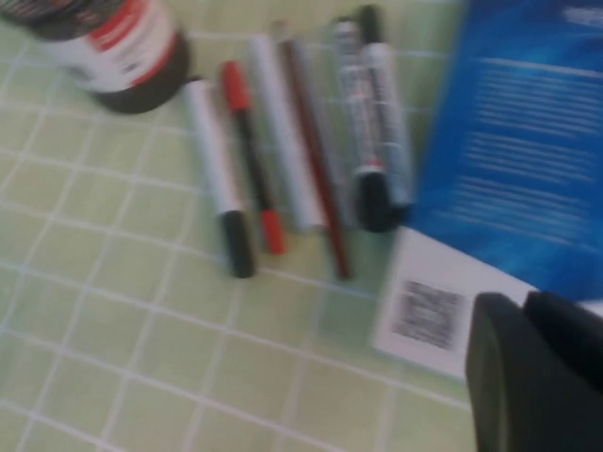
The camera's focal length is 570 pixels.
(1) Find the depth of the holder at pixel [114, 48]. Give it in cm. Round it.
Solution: About 34 cm from the camera.
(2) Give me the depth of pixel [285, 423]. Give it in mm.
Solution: 295 mm.
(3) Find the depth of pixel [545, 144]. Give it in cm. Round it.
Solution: Around 29 cm.
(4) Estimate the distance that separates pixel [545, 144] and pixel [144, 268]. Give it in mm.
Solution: roughly 236 mm
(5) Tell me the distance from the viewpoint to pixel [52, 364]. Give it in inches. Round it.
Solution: Depth: 13 in.
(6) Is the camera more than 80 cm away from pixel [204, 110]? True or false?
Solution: false
